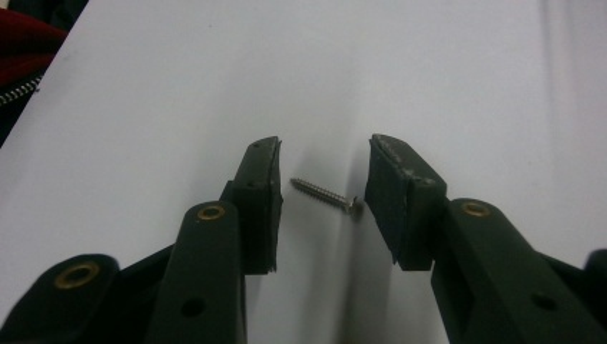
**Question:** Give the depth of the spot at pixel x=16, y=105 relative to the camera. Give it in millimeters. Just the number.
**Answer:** 136

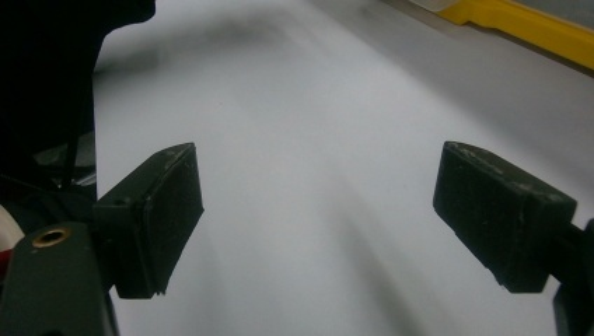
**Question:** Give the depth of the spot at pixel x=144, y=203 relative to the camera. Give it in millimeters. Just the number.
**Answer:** 70

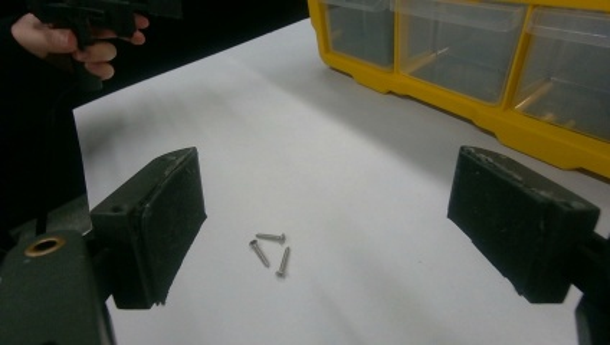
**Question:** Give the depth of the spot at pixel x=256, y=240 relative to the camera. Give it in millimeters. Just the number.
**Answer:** 236

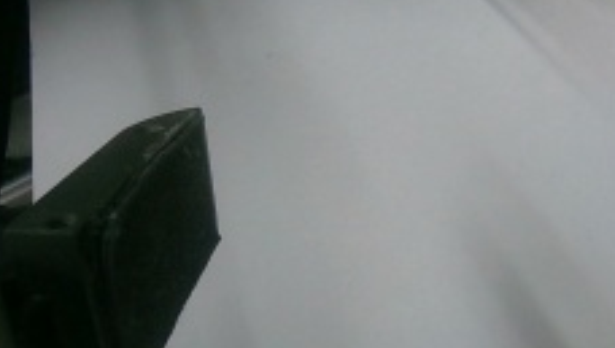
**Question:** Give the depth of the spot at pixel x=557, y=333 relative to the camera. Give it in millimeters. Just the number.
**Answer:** 153

